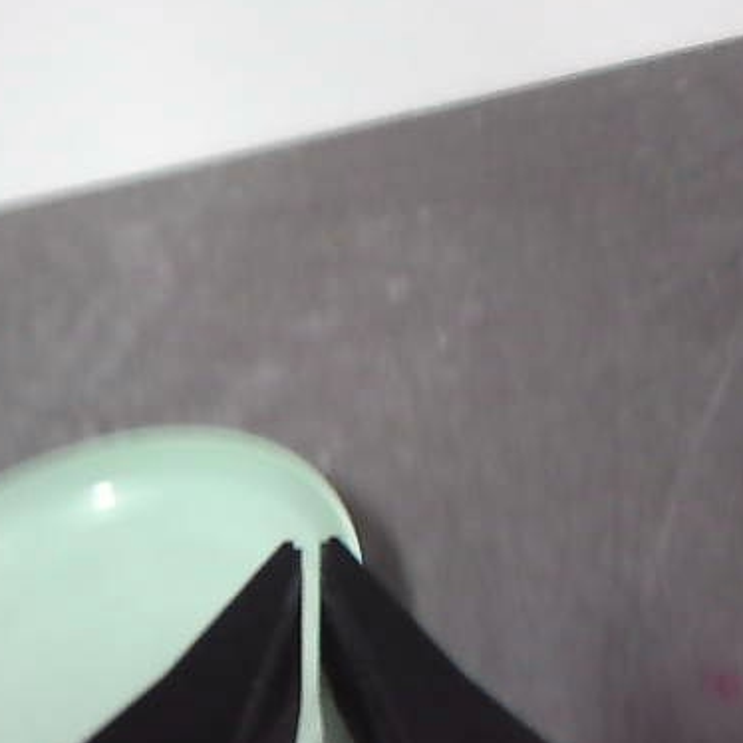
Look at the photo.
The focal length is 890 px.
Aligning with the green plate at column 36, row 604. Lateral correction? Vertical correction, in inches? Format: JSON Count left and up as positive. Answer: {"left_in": 4.0, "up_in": -5.3}
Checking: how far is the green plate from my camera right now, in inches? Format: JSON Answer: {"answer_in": 13.1}
